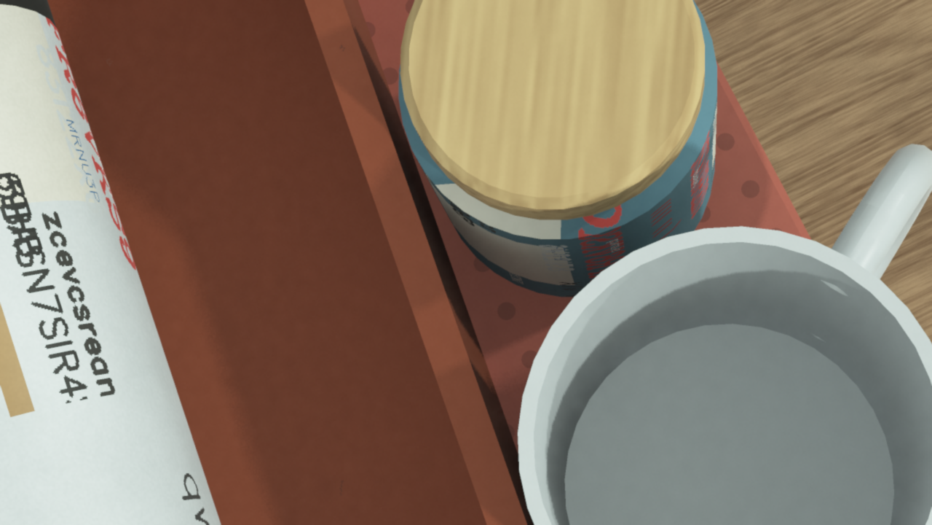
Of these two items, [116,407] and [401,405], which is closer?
[116,407]

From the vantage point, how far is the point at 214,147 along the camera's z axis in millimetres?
564

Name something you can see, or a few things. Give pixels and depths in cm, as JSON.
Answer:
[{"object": "mug", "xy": [740, 380], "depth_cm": 54.1}]

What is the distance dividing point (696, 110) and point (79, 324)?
12.8cm

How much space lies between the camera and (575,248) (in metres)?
0.484

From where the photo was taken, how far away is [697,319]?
0.532 meters

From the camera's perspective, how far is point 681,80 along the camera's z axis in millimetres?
456

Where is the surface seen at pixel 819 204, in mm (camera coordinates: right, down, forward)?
(179, -29, 1173)

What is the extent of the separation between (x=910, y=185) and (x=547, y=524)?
0.099 meters

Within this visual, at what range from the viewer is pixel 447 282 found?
0.503 m

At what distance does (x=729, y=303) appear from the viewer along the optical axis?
0.513m

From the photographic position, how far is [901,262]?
116.4 centimetres

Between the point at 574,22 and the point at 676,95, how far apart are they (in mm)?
25

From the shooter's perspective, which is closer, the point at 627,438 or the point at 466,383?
the point at 466,383

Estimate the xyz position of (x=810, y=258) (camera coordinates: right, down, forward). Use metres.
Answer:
(0.066, -0.001, 0.441)

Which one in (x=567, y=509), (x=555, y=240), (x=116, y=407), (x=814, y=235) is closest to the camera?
(x=116, y=407)

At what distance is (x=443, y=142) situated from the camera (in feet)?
1.504
